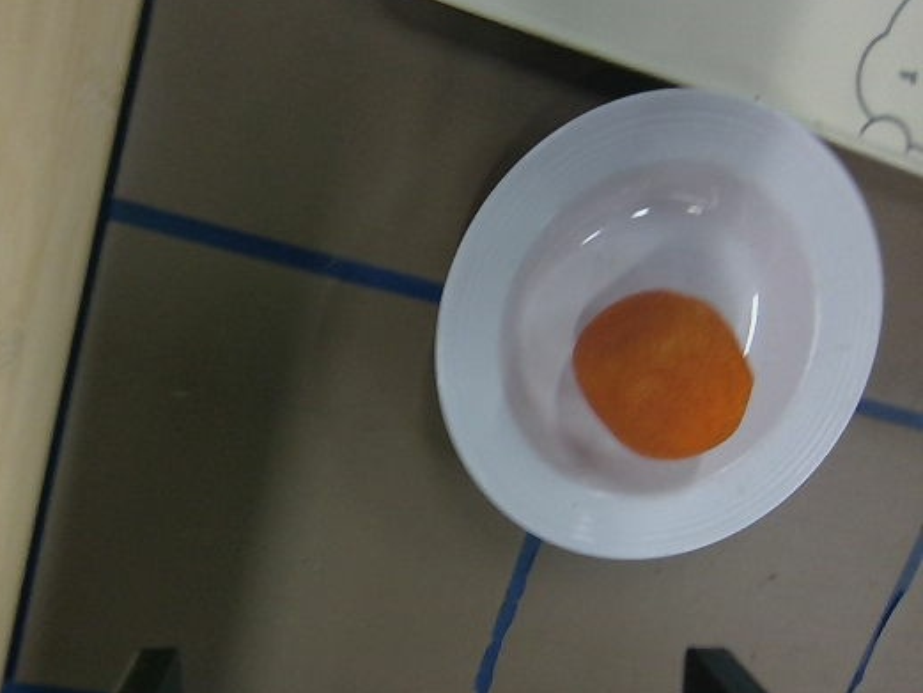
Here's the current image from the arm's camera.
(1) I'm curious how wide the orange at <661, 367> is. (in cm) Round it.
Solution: 7 cm
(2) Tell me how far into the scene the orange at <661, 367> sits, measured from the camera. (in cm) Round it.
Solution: 34 cm
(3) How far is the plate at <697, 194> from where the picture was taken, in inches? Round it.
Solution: 15 in
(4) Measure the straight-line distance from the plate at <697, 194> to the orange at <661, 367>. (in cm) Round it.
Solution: 9 cm
